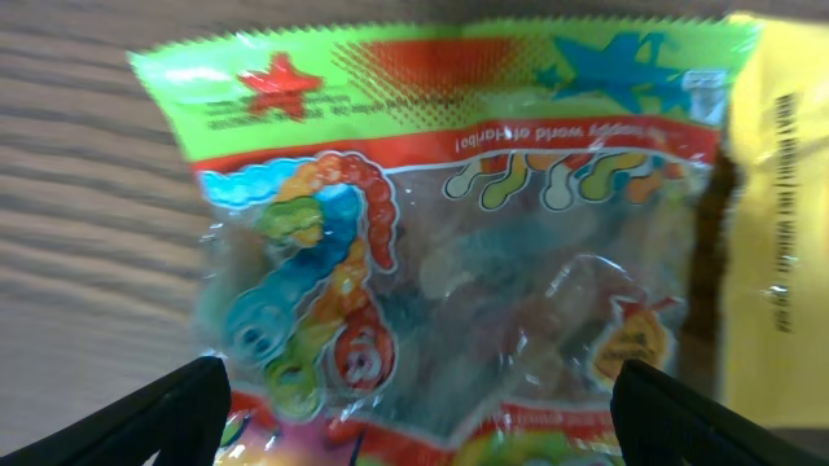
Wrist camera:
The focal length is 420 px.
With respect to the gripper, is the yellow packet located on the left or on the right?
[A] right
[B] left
[A]

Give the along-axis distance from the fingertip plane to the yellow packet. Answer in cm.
1.8 centimeters

